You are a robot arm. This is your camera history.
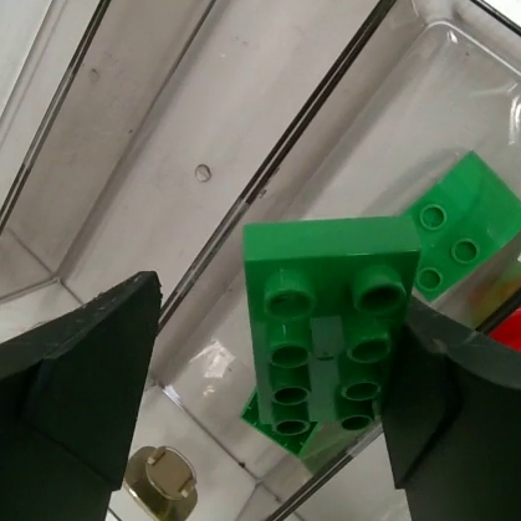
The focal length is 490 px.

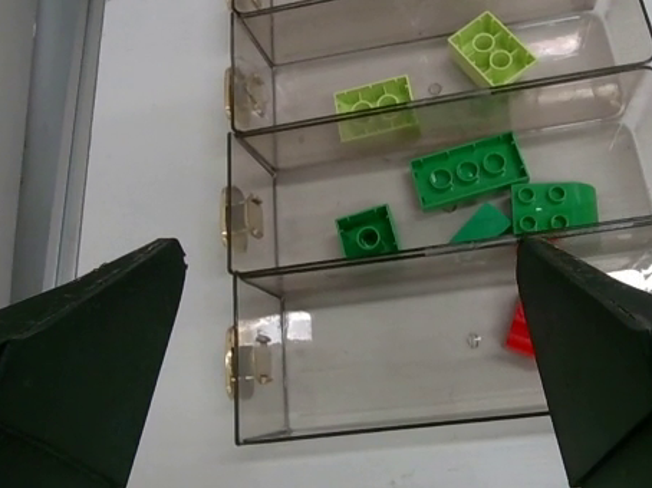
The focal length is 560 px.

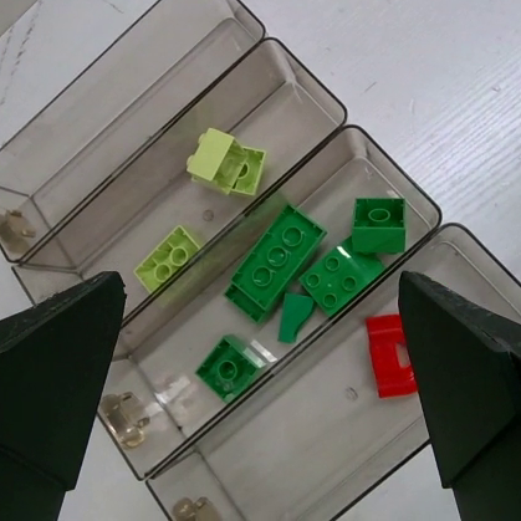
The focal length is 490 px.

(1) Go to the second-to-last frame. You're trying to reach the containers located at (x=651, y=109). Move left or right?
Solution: Right.
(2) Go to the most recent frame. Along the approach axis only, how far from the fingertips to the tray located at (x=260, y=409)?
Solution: 2.9 centimeters.
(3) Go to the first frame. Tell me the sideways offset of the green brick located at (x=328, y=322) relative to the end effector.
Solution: Right by 1.6 centimeters.
